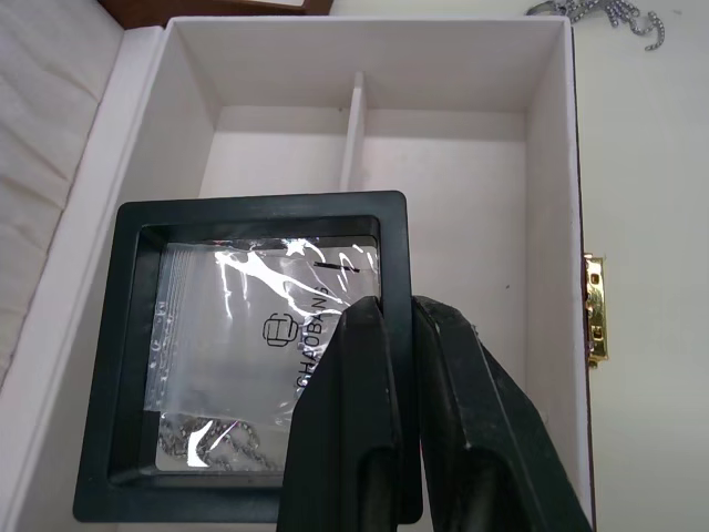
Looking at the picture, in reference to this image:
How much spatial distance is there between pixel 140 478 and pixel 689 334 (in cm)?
19.9

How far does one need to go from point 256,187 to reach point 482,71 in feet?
0.376

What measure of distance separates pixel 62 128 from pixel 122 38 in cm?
5.4

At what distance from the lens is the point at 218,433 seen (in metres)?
0.096

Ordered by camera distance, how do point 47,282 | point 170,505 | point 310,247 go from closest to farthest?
point 170,505
point 310,247
point 47,282

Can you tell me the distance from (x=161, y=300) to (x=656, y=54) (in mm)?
256

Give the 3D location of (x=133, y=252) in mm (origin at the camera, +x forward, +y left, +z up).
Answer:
(100, 50, 3)

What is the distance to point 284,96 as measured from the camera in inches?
8.41

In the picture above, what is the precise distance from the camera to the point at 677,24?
22.3 centimetres

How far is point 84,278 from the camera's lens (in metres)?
0.153

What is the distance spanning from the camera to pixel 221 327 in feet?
0.330

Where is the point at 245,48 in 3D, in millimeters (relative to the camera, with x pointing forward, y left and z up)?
(190, 47, 95)

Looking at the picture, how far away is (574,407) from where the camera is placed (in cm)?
12.1

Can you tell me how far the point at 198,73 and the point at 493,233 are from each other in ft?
0.499

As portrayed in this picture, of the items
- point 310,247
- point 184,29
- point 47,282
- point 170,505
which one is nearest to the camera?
point 170,505

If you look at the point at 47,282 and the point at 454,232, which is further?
the point at 454,232

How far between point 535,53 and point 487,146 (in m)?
0.045

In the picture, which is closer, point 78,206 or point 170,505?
point 170,505

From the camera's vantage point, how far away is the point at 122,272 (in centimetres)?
9.9

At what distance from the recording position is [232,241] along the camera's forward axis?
10.6cm

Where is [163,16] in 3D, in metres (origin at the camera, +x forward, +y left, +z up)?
(0.190, 0.083, 0.109)

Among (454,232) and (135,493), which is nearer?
(135,493)

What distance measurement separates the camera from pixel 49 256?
159 millimetres
